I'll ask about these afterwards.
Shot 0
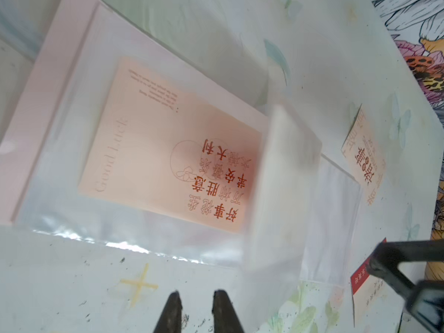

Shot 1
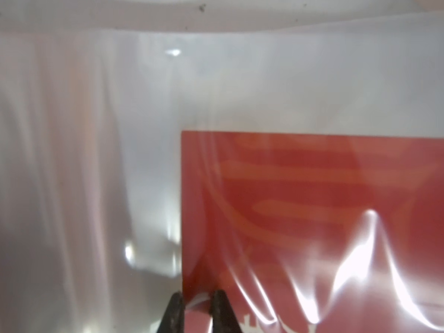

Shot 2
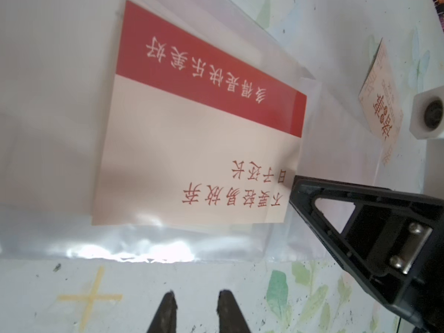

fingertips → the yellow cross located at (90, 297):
67 mm
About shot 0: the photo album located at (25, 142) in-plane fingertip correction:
104 mm to the left, 32 mm up
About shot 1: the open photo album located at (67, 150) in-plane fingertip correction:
40 mm to the left, 58 mm up
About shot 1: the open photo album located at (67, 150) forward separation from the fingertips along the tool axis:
7 mm
